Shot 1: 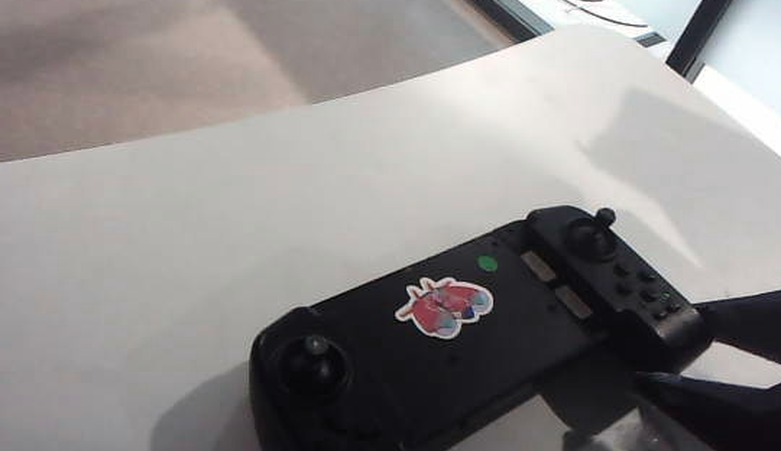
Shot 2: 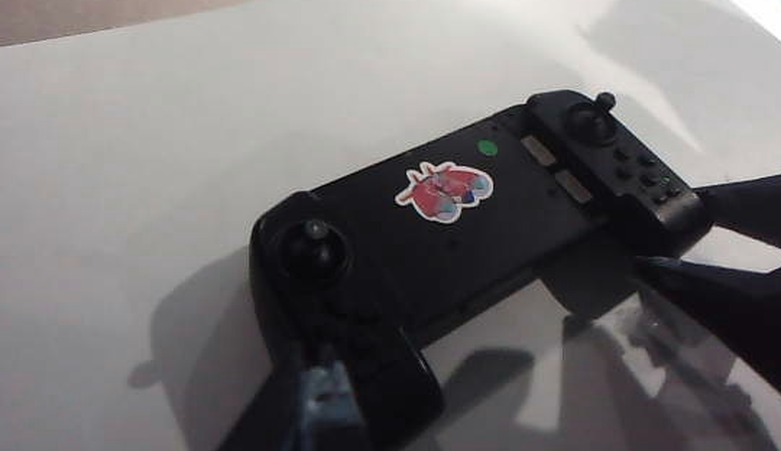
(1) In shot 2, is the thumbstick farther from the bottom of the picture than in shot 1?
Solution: yes
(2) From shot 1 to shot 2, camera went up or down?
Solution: down
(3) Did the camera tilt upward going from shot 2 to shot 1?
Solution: yes
